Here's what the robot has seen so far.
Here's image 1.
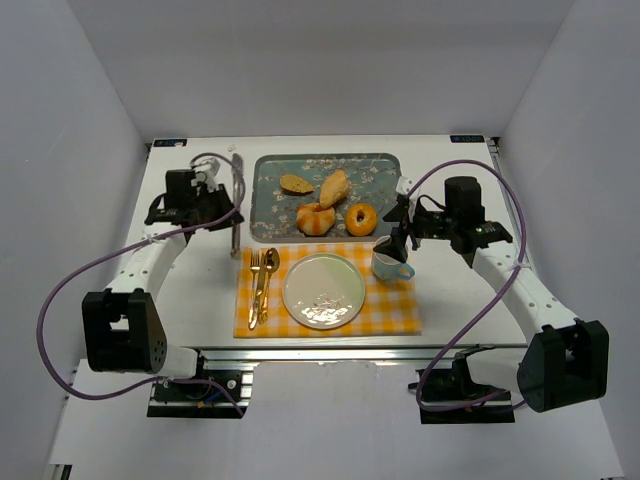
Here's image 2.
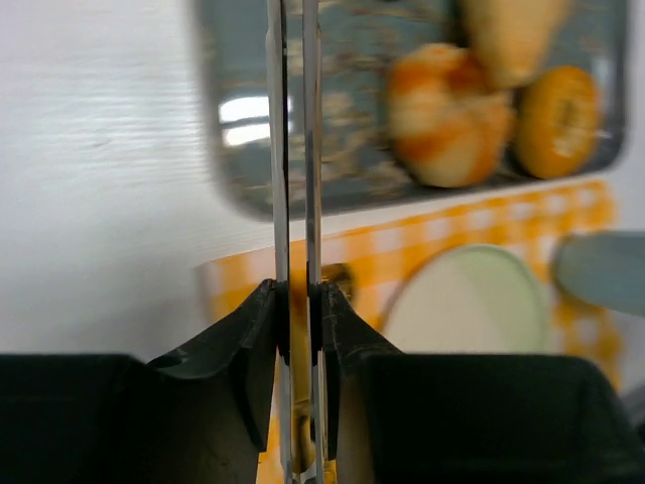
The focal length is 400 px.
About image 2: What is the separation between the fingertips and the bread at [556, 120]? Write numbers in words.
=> Thirty-two centimetres
